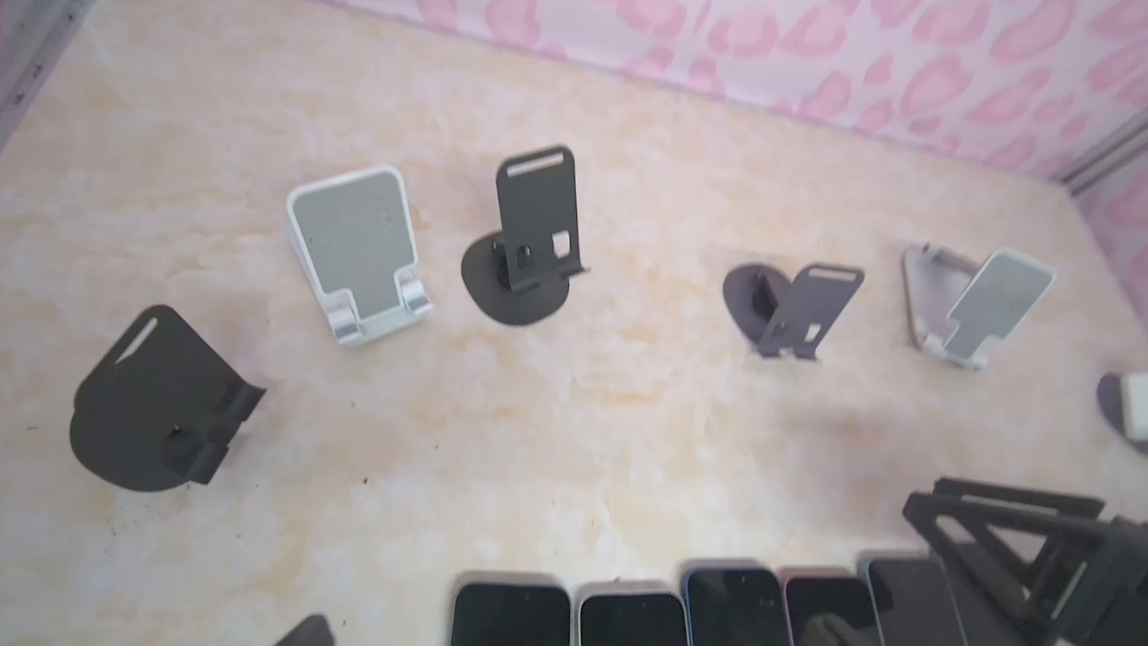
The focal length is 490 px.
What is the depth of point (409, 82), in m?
0.45
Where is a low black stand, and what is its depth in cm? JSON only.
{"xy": [166, 404], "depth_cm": 24.8}
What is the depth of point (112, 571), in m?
0.26
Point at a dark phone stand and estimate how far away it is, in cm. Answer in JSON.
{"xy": [784, 312], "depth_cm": 39.3}
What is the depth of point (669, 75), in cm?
56.9
